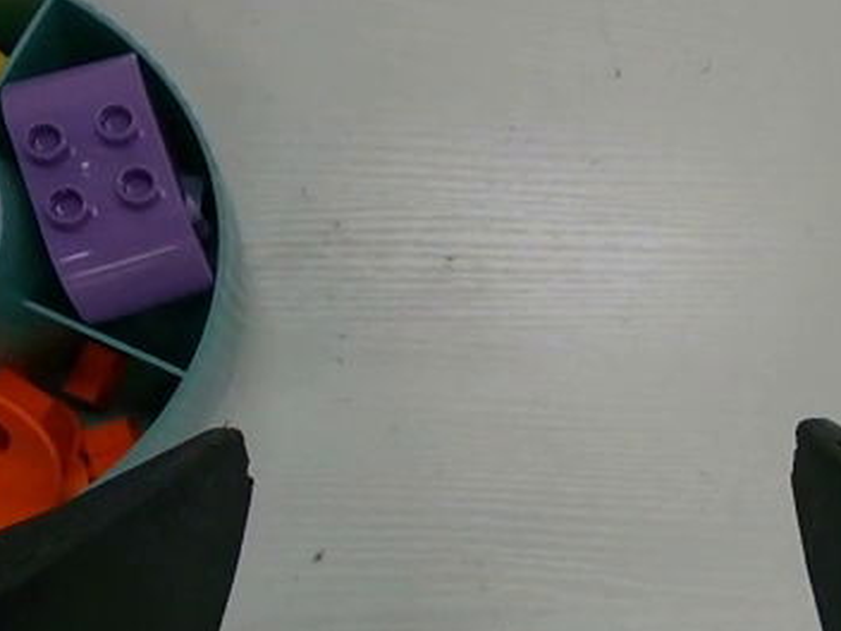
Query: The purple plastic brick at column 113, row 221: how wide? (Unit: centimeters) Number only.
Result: 3.1
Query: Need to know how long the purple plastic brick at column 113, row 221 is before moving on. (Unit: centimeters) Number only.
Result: 6.0
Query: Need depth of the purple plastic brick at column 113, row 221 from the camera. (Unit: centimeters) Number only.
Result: 21.8
